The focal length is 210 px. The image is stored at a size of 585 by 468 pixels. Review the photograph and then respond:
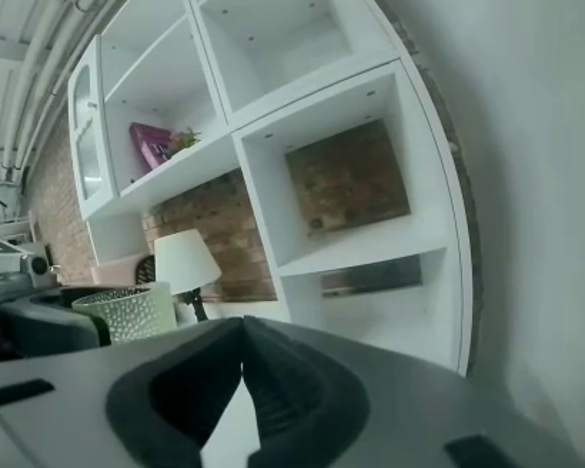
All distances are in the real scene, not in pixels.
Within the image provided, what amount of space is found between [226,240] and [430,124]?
0.670 meters

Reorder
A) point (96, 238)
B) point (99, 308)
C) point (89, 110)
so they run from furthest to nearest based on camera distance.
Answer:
point (96, 238), point (89, 110), point (99, 308)

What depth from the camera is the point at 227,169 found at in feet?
1.927

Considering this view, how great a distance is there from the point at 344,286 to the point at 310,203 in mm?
264

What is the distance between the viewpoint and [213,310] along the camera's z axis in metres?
0.728

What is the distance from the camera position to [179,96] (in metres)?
0.574

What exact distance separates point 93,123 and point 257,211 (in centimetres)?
61.7

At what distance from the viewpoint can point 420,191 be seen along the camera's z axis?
1.202 feet

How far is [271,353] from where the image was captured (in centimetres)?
8.3

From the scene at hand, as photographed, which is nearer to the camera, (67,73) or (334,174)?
(334,174)

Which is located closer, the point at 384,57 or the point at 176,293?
the point at 384,57

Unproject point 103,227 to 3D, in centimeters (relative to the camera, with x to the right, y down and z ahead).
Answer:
(-69.9, -1.0, 61.4)

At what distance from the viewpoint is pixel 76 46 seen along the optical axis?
63.7 cm

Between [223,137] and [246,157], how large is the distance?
2.46 inches

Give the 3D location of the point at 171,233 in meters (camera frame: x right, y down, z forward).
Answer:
(-0.508, 0.004, 0.822)

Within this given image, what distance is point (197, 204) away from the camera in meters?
0.754

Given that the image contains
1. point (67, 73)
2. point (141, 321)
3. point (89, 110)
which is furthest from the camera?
point (67, 73)

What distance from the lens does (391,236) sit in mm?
360

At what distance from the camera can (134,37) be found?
0.462m

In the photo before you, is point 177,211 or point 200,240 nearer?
point 200,240

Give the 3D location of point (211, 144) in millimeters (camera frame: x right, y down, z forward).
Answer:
(-144, -164, 355)

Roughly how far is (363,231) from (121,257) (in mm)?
833

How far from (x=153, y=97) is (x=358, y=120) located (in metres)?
0.628
